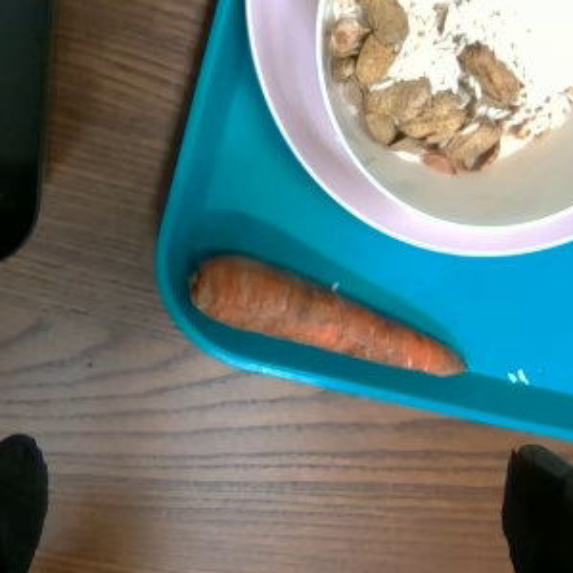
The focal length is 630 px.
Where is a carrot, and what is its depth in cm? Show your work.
Pixel: (257, 297)
Edges: (320, 348), (338, 295)
Size in the image = sqrt((338 - 320)^2 + (348 - 295)^2) = 56 px
True size: about 2.2 cm
Depth = focal length * true size / size in the image = 630 * 2.2 / 56 = 24.8 cm
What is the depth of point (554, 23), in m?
0.214
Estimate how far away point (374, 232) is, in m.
0.255
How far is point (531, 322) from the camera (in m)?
0.277
